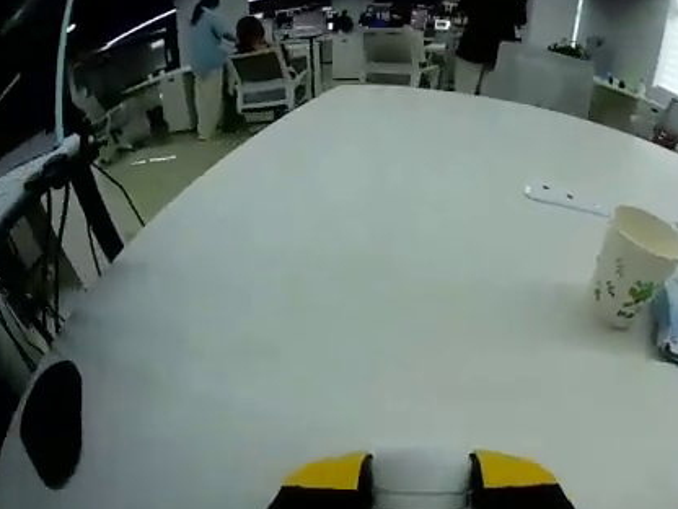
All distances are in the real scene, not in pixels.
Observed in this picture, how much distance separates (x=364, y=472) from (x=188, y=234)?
1.107 feet

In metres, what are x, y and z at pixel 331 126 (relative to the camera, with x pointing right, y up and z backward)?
(-0.022, 0.233, -0.601)

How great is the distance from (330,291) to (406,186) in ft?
0.612

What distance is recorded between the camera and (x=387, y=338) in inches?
8.85

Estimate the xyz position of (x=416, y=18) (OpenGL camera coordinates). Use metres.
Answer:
(0.546, 2.207, -2.589)

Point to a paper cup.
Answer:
(626, 266)

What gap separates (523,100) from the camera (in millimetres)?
1250

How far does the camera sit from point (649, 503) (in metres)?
0.095

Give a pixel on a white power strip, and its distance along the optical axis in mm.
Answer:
(566,201), 355 mm

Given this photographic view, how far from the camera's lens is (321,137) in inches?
21.85

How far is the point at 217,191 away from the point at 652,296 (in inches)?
18.97

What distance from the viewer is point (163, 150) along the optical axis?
341.3 cm

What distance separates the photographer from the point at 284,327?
0.243m

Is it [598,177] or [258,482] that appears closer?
[258,482]

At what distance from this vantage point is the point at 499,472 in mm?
72

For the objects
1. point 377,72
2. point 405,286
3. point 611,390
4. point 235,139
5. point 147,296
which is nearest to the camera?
point 611,390

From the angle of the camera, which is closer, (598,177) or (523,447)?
(523,447)

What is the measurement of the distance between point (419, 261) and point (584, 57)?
3.753m

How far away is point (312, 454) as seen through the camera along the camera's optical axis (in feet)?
0.546

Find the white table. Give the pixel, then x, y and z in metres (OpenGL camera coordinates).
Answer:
(346, 274), at (0.006, -0.016, -0.280)
